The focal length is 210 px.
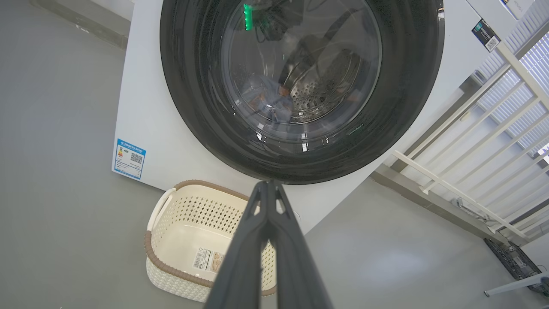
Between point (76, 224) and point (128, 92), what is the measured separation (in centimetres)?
28.6

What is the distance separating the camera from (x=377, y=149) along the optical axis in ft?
1.32

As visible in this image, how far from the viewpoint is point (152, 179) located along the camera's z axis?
0.51 meters

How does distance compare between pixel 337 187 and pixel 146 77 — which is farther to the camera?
pixel 337 187

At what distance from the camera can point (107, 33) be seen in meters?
0.87

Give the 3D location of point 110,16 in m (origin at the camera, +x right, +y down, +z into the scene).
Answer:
(-0.763, -0.628, 0.933)

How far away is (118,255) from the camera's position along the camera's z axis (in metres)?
0.40

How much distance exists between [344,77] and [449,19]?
0.18 m

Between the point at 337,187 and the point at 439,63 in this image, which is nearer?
the point at 439,63

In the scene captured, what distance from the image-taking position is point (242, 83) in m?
0.40

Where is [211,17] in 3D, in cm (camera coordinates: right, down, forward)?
(-9.5, -20.2, 31.3)

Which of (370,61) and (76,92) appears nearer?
(370,61)

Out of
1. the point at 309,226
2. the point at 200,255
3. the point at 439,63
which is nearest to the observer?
the point at 439,63

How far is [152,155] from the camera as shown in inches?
18.51

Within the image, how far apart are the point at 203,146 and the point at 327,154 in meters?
0.26

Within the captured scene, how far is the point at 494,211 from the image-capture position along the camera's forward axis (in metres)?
1.22

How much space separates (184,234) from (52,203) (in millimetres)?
274

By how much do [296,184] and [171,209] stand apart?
277 mm

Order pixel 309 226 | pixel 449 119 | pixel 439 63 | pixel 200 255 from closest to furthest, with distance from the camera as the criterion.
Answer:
1. pixel 439 63
2. pixel 200 255
3. pixel 309 226
4. pixel 449 119

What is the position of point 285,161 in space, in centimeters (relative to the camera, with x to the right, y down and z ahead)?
(2.5, 2.5, 43.1)

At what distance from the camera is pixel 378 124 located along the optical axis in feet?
1.25

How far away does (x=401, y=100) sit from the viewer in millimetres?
355

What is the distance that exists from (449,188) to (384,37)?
4.233ft
